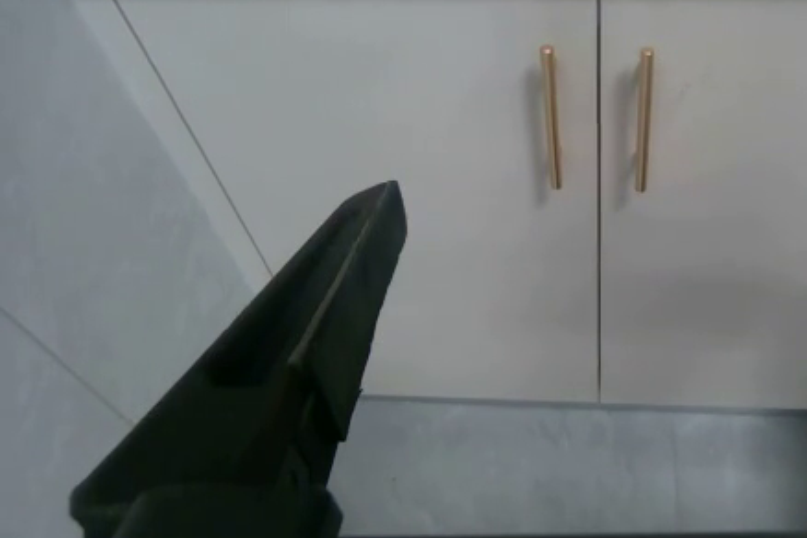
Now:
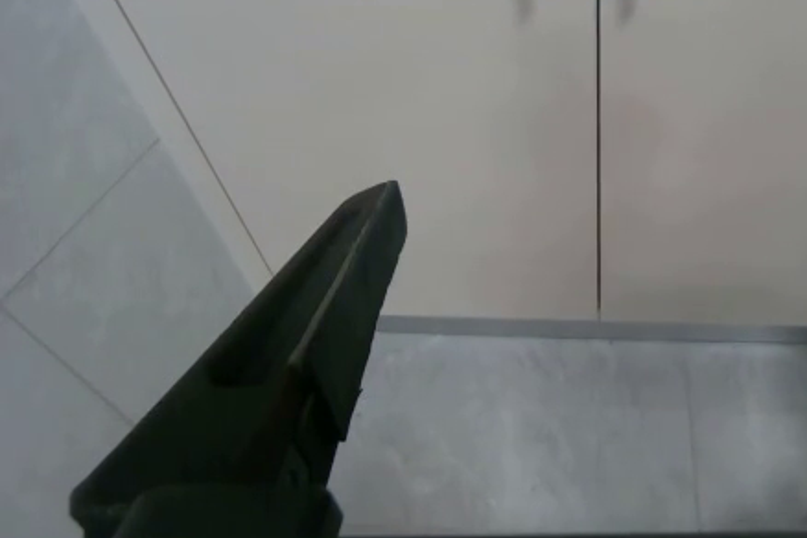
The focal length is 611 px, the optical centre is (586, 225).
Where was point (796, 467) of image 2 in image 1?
[766, 526]
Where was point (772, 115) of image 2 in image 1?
[738, 267]
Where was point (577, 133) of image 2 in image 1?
[581, 277]
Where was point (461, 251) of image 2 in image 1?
[483, 353]
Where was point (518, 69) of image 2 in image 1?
[535, 236]
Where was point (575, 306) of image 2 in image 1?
[579, 392]
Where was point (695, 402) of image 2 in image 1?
[681, 467]
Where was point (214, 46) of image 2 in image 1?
[293, 219]
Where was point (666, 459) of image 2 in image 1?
[655, 519]
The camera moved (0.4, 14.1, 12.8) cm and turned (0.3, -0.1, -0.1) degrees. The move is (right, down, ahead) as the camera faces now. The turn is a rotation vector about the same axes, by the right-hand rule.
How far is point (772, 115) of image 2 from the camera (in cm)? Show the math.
In image 1: (738, 267)
Lens distortion: small
Without the rotation = (738, 267) rotated by (-0.3, 0.1, 0.1) degrees = (739, 271)
Parallax in y = 271 - 115 = 156 px
Pixels from centre = 271 - 225 = 46 px
Depth = (focal length * move down - pixels from centre * move ahead) / parallax = (611 * 14.1 - 46 * 12.8) / 156 = (8615.1 - 588.8) / 156 = 8026.3 / 156 = 51.5 cm
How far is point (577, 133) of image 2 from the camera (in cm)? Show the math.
In image 1: (581, 277)
Lens distortion: small
Without the rotation = (581, 277) rotated by (-0.3, 0.1, 0.1) degrees = (582, 280)
Parallax in y = 280 - 133 = 147 px
Pixels from centre = 280 - 225 = 55 px
Depth = (focal length * move down - pixels from centre * move ahead) / parallax = (611 * 14.1 - 55 * 12.8) / 147 = (8615.1 - 704) / 147 = 7911.1 / 147 = 53.8 cm
